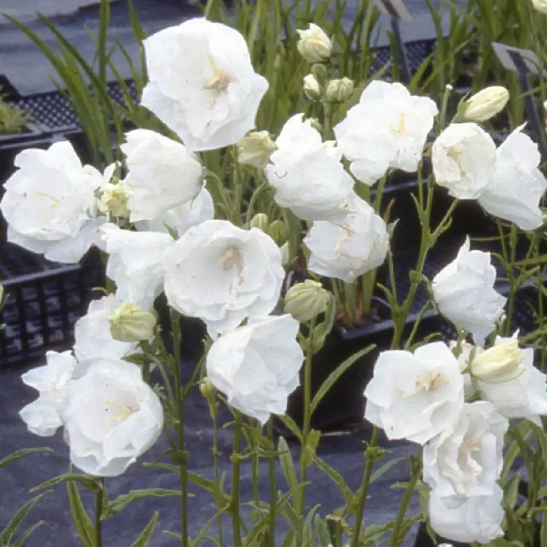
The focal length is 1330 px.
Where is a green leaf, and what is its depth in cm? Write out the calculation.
Position in the image: (134, 496)
Edge pixels: (103, 510), (190, 494)
Size in the image = sqrt((190 - 103)^2 + (510 - 494)^2) = 88 px
Actual size: about 5.6 cm
Distance = focal length * actual size / size in the image = 1330 * 5.6 / 88 = 84.6 cm
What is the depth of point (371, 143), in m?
0.76
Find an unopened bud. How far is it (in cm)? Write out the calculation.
Position in the image: (483, 104)
Edge pixels: (456, 118), (508, 92)
Size in the image = sqrt((508 - 456)^2 + (118 - 92)^2) = 58 px
Actual size: about 3.6 cm
Distance = focal length * actual size / size in the image = 1330 * 3.6 / 58 = 82.6 cm
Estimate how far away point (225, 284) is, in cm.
68.6
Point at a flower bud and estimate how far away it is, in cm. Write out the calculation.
Position in the image: (498, 363)
Edge pixels: (471, 373), (522, 354)
Size in the image = sqrt((522 - 471)^2 + (373 - 354)^2) = 54 px
Actual size: about 2.9 cm
Distance = focal length * actual size / size in the image = 1330 * 2.9 / 54 = 71.4 cm
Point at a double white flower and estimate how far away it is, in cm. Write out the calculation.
Position in the image: (202, 83)
Edge pixels: (172, 27), (234, 143)
Size in the image = sqrt((234 - 172)^2 + (143 - 27)^2) = 132 px
Actual size: about 6.9 cm
Distance = focal length * actual size / size in the image = 1330 * 6.9 / 132 = 69.5 cm
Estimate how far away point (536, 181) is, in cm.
78.8
